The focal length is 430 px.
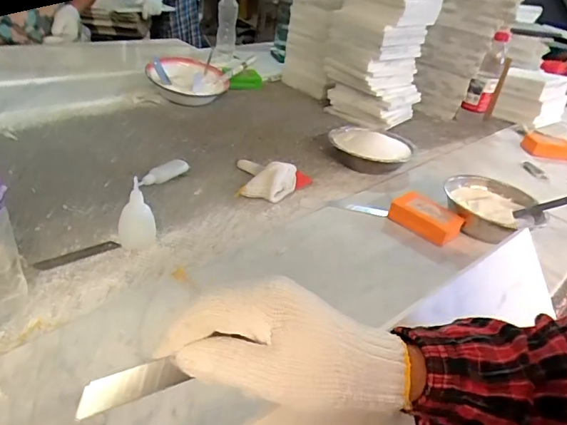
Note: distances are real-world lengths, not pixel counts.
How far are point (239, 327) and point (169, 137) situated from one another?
67.9 cm

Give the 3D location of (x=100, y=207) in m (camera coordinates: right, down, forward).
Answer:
(-0.265, -0.008, 0.609)

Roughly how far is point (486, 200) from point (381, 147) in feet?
0.649

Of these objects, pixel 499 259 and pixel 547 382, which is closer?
pixel 547 382

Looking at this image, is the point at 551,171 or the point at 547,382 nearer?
the point at 547,382

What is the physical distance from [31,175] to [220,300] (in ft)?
1.754

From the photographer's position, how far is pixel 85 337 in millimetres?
411

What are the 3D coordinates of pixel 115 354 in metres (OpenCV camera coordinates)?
(-0.161, 0.136, 0.403)

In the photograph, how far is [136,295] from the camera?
47.9 cm

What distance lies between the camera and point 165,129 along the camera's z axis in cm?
89.2

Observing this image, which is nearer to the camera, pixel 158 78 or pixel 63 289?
pixel 63 289

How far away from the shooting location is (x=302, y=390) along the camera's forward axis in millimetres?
236

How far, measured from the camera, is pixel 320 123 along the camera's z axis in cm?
104.4

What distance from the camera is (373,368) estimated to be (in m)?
0.244

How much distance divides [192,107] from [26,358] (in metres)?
0.719

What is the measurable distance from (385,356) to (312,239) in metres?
0.347

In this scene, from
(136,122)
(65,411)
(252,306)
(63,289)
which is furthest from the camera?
(136,122)

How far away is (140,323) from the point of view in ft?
1.452

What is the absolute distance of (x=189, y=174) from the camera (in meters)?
0.733

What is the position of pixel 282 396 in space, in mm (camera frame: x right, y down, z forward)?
(-1, 101, 237)

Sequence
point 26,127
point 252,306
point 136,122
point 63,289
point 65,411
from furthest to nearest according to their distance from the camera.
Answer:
point 136,122
point 26,127
point 63,289
point 65,411
point 252,306

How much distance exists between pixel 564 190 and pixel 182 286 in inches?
30.80

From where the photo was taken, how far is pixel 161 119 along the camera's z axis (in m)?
0.933
